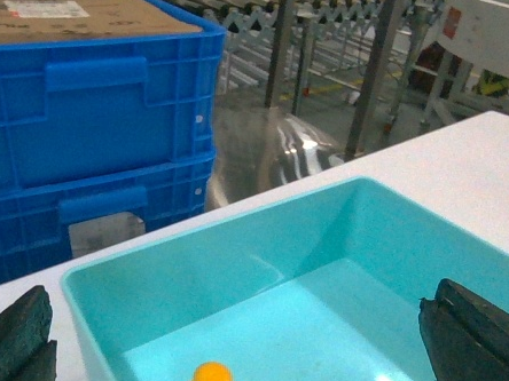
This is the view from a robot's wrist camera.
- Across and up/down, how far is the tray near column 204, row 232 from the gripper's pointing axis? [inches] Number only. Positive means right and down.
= -0.2, 6.0
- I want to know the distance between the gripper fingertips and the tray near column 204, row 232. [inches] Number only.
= 10.9
